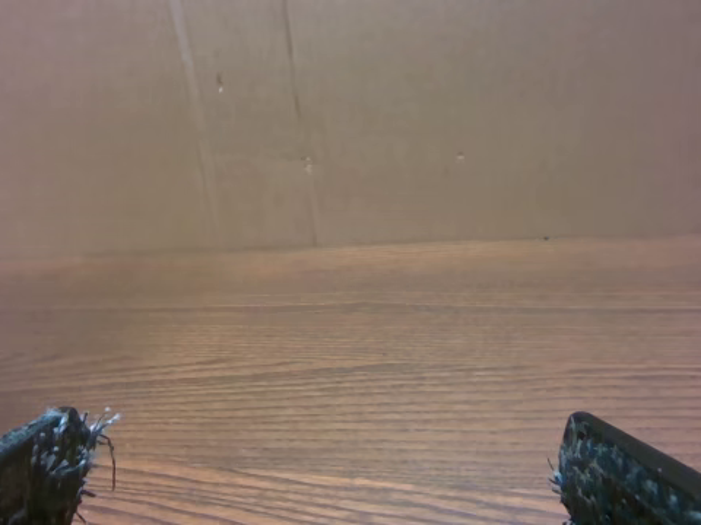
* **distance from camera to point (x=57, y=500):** 7.9 centimetres
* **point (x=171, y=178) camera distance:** 65.1 centimetres
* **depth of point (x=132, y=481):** 32.1 centimetres
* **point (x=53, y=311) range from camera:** 56.5 centimetres
